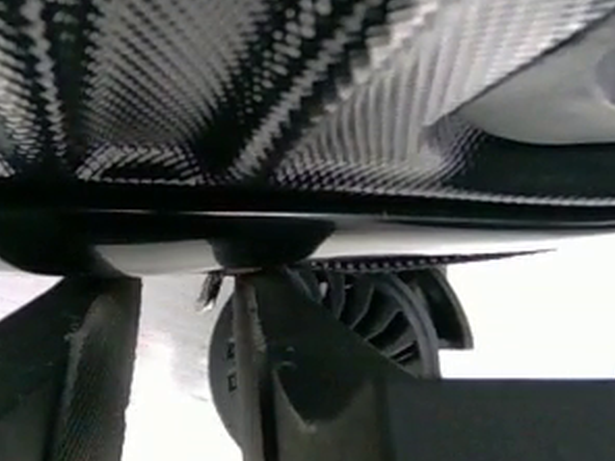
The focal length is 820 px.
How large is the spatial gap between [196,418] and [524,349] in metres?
0.10

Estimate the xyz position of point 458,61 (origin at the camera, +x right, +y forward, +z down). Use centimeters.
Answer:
(1.1, 6.3, -1.3)

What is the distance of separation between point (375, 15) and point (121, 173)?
3.4 cm

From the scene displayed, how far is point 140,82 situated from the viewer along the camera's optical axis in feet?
0.20

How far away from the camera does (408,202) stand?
88 mm

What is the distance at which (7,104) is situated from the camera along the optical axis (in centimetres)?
6.3

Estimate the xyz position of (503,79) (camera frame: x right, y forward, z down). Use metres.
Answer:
(0.016, 0.067, -0.012)

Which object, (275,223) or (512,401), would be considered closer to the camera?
(512,401)

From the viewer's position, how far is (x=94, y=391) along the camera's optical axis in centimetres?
10.8

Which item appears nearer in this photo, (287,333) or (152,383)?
(287,333)

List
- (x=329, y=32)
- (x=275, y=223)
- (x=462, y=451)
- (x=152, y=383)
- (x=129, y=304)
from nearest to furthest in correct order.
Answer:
(x=462, y=451), (x=329, y=32), (x=275, y=223), (x=129, y=304), (x=152, y=383)

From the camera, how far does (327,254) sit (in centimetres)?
10.0

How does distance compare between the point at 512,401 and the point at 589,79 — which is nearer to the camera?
the point at 512,401

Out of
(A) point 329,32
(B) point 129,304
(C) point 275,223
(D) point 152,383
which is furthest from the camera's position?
(D) point 152,383

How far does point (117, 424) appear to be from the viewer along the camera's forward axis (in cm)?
13.2

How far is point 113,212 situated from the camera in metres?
0.08

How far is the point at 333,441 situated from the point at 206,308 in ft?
0.58

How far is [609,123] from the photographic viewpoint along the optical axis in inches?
3.10

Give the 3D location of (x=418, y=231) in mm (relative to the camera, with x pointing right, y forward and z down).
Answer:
(12, 92, 0)

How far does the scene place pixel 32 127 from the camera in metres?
0.07

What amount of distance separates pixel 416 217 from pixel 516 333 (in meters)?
0.17

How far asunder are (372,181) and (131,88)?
3.1 centimetres

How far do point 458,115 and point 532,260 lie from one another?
185mm
